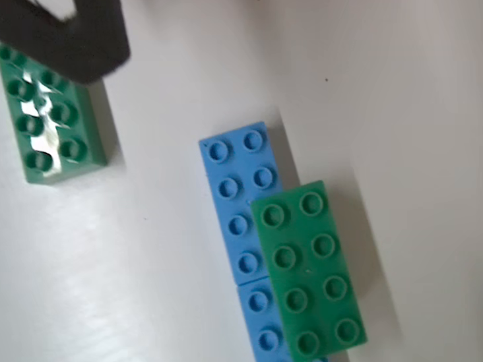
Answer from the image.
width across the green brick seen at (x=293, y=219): 3.1 cm
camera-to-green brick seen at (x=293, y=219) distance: 18.5 cm
